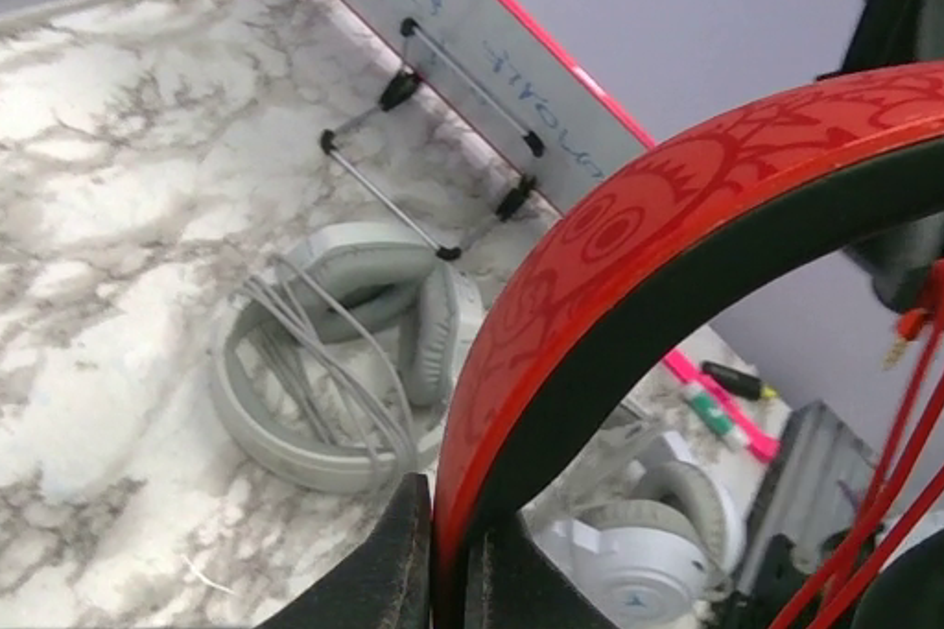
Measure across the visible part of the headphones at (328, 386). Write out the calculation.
True size ≈ 18.9 cm
Edge pixels: (296, 484), (384, 224)
Size in pixels = √((384 − 296)² + (484 − 224)²) = 274 px
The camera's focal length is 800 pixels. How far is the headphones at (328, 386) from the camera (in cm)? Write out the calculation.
Distance = focal length × true size / size in pixels = 800 × 18.9 / 274 = 55.2 cm
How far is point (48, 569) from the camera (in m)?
0.433
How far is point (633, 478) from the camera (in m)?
0.634
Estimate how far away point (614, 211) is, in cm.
11.1
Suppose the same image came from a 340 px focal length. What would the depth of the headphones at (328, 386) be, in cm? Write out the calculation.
Distance = focal length × true size / size in pixels = 340 × 18.9 / 274 = 23.5 cm
